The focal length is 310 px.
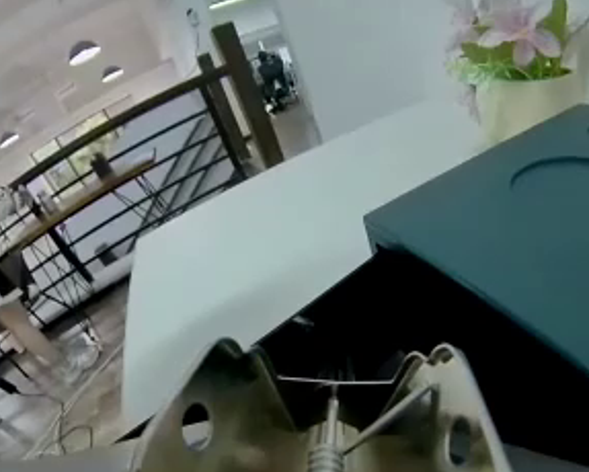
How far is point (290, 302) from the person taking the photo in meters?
0.249

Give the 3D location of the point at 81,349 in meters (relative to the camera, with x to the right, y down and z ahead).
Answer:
(-1.349, 0.681, 1.667)

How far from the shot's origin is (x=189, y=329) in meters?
0.261

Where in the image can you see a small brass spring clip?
(315,464)

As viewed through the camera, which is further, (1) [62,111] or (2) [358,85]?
(1) [62,111]

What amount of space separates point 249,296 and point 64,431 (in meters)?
1.788

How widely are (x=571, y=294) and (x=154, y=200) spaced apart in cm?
239.9

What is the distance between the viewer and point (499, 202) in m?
0.135

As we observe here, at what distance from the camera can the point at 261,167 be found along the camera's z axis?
8.245ft

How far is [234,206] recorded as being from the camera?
450 millimetres

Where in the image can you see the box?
(405, 323)

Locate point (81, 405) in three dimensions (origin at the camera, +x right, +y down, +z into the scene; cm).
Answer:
(-116.0, 87.1, 134.3)

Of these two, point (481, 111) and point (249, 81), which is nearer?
point (481, 111)

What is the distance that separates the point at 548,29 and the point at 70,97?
6.643 meters

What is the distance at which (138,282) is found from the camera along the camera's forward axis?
368mm

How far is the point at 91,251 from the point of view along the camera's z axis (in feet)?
7.042

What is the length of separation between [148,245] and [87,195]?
4.292 ft

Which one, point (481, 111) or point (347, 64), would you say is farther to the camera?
point (347, 64)

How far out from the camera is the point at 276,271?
0.290 metres
